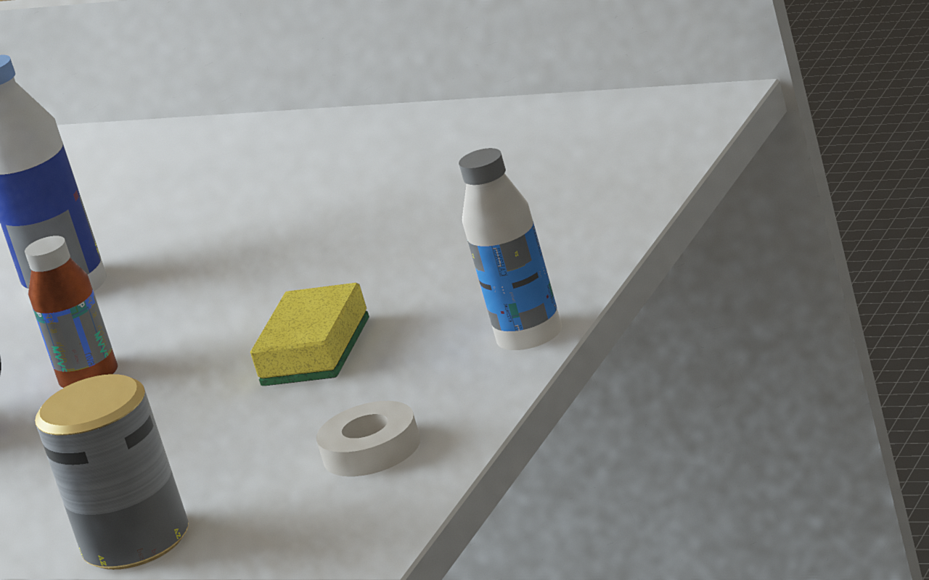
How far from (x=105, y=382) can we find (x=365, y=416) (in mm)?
183

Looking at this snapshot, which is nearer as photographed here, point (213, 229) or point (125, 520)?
point (125, 520)

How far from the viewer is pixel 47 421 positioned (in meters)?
2.474

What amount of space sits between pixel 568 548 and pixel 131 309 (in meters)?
0.558

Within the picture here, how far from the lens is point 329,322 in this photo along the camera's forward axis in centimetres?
269.4

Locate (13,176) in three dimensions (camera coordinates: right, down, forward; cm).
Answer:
(-33.9, -8.5, 287.4)

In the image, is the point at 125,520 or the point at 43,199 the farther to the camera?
the point at 43,199

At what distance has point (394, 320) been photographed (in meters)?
2.740

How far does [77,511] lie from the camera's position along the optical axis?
249.2cm

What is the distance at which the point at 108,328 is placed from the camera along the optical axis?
2.858 meters

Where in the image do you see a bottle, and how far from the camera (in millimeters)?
(506, 254), 2613 millimeters

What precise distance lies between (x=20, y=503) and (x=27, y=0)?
723mm

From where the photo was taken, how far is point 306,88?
3.141 metres

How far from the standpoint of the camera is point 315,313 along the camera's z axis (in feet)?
8.905

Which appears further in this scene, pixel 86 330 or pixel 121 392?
pixel 86 330

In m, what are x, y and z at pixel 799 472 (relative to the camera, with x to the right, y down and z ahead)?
(0.274, 0.149, 3.132)

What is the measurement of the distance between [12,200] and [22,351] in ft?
0.384

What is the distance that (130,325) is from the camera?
2.852m
